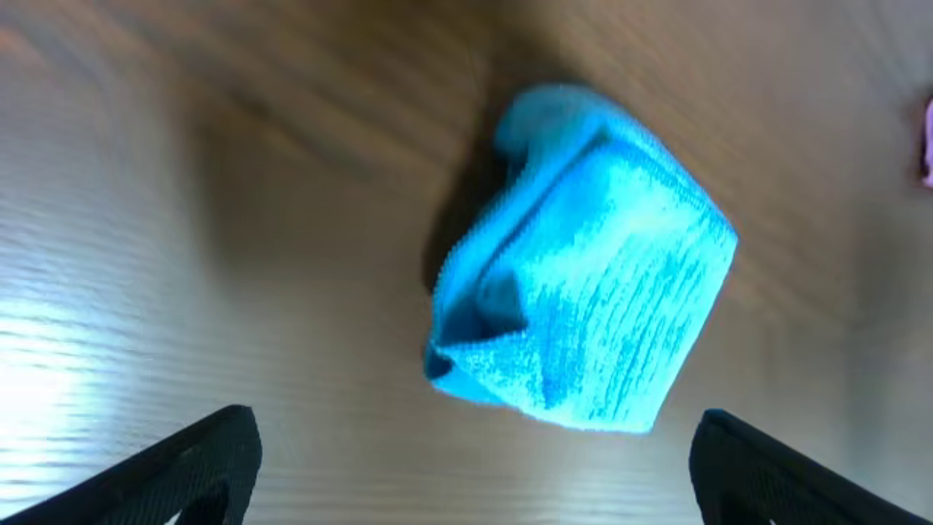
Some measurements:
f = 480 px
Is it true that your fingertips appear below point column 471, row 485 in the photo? no
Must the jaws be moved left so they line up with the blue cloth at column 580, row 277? no
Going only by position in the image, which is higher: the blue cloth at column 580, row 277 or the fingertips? the blue cloth at column 580, row 277
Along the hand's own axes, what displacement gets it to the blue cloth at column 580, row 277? right by 4.9 cm, down by 2.4 cm, forward by 11.1 cm
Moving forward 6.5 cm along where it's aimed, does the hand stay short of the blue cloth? yes
